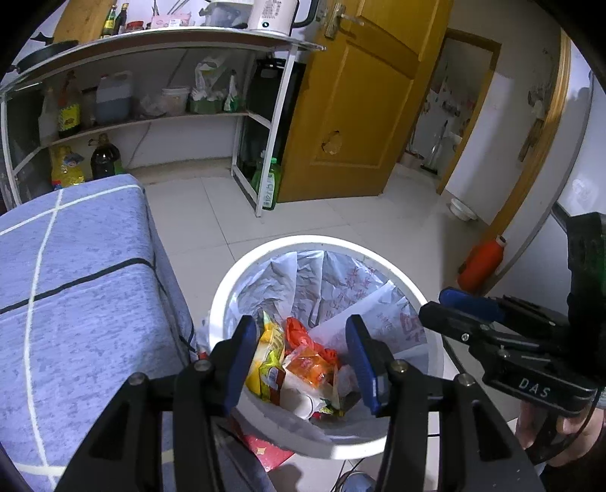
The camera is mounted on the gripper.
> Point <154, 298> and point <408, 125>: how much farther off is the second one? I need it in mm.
Around 970 mm.
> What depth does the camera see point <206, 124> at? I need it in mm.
Around 945 mm.
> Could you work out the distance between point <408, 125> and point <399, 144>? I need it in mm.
Around 140 mm.
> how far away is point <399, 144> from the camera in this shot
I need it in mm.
Around 1224 mm.
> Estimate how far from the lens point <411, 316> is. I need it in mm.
Around 258 mm.
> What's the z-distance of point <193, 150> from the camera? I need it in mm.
Around 1012 mm.
